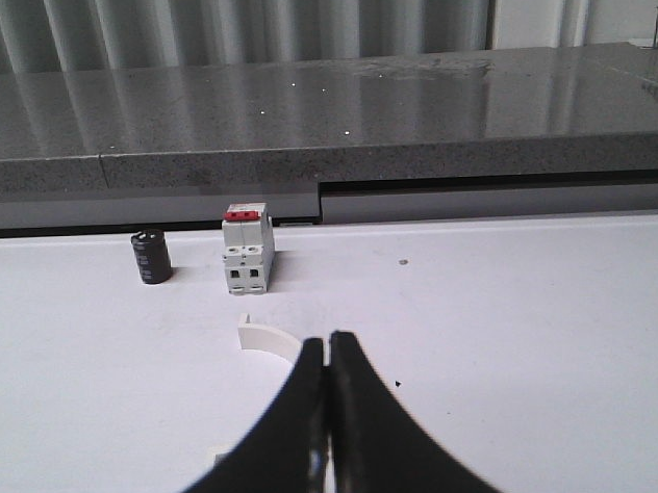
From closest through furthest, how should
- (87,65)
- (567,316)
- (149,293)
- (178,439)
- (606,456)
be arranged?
(606,456), (178,439), (567,316), (149,293), (87,65)

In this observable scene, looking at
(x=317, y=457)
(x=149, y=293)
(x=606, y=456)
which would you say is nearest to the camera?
(x=317, y=457)

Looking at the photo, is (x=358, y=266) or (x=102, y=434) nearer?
(x=102, y=434)

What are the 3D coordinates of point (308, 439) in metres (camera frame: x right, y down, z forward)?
(-0.003, 0.028, 0.076)

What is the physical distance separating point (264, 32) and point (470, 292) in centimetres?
78.4

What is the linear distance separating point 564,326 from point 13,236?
0.61m

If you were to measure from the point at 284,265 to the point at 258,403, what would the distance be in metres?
0.18

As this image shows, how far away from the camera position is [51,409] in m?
0.36

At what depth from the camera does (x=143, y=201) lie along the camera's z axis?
58.0 cm

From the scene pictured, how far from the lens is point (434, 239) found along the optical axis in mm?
545

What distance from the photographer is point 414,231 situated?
22.21 inches

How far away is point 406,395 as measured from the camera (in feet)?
1.16

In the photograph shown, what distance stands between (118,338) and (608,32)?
1049mm

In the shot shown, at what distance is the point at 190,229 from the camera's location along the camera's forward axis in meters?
0.60

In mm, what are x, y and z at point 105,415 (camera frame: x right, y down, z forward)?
(-152, 115, 353)

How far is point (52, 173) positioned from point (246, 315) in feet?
0.98

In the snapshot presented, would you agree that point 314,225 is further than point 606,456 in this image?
Yes

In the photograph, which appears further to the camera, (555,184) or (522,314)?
(555,184)

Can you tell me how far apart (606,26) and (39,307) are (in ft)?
3.54

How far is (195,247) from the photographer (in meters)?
0.56

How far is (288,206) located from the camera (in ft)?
1.92

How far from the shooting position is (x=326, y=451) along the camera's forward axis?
3.04 inches

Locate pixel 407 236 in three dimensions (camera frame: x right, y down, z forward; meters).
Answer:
(0.085, -0.011, 0.555)
